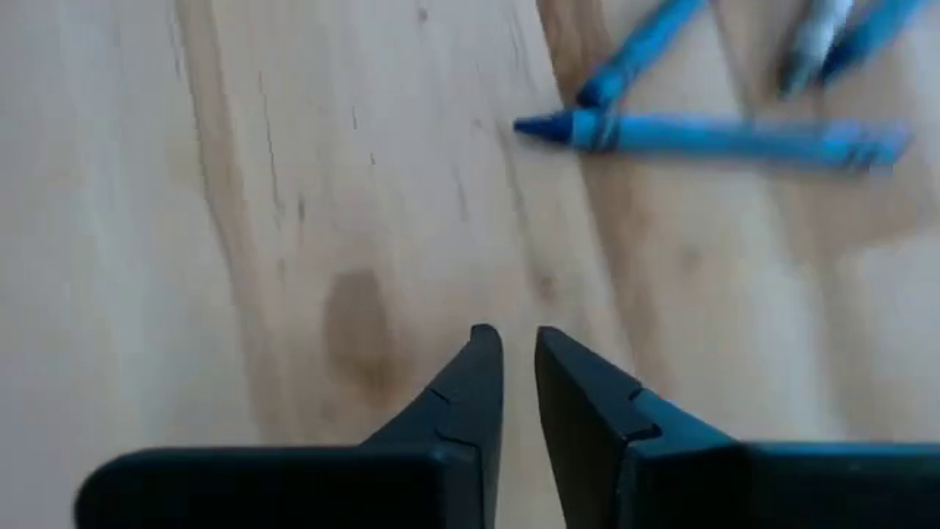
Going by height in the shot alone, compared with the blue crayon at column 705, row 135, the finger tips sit lower.
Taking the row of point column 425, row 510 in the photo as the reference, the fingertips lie above it.
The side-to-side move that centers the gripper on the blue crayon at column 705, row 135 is 2 in to the right.
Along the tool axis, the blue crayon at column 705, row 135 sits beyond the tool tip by 1 in.
